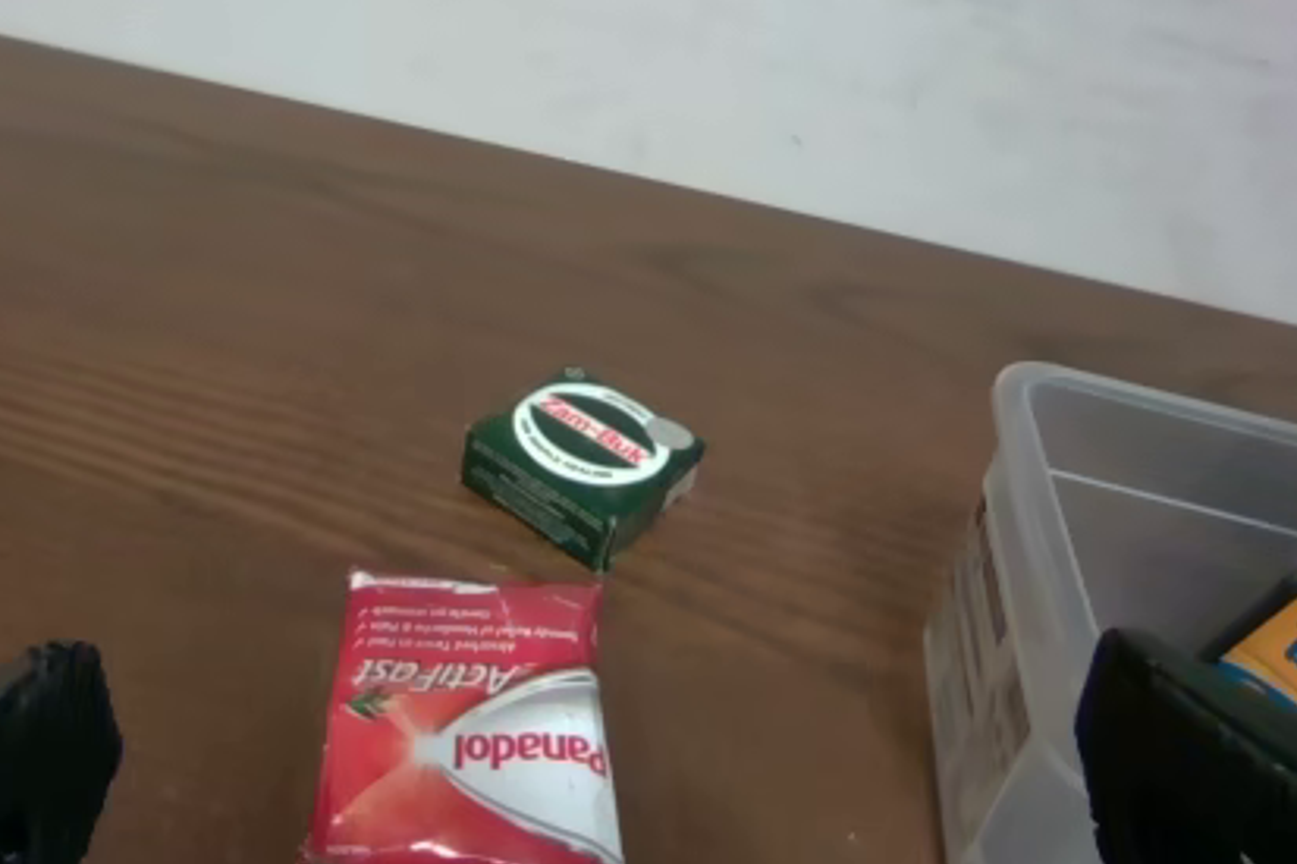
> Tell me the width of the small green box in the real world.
In reality, the small green box is 0.061 meters wide.
